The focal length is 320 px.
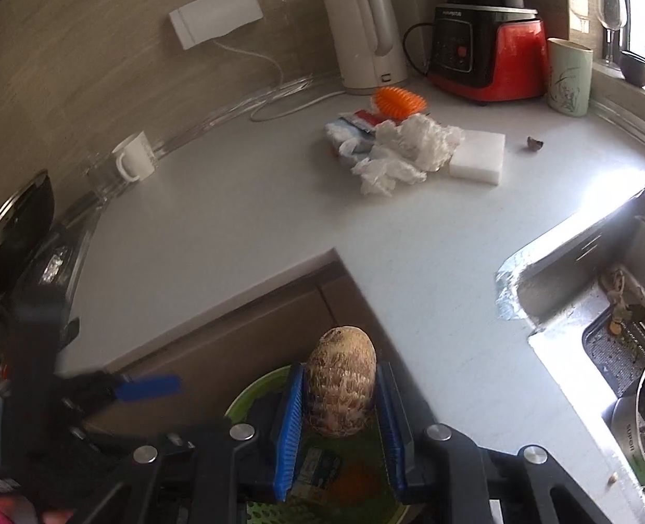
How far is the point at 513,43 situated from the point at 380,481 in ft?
2.60

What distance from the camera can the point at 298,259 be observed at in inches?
13.08

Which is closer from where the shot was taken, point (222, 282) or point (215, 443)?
point (215, 443)

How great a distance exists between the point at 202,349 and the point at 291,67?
2.257 ft

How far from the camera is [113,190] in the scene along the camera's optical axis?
24.65 inches

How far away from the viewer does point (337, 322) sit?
16.77 inches

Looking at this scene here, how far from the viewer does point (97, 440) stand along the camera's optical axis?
0.13 metres

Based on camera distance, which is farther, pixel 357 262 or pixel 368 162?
pixel 368 162

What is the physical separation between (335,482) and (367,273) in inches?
16.64

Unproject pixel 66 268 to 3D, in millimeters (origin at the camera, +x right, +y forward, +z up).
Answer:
(-509, 486, 1)

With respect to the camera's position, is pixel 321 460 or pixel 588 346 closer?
pixel 588 346

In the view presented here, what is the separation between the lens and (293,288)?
34.6 cm

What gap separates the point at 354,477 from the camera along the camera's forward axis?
1.548 ft

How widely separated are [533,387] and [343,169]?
0.35 m

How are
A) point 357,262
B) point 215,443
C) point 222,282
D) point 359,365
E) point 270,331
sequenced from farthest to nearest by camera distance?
point 270,331, point 222,282, point 357,262, point 359,365, point 215,443

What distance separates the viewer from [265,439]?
0.07m

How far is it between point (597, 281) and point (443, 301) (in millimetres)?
378

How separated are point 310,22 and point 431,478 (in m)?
0.87

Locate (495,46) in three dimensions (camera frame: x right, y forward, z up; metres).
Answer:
(0.275, 0.383, 0.367)

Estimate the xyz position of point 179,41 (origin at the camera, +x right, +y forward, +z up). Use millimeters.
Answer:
(-332, 558, 515)

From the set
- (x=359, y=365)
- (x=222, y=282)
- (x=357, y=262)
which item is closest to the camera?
(x=359, y=365)

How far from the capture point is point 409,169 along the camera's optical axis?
1.107 ft

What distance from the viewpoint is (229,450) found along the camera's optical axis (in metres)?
0.07
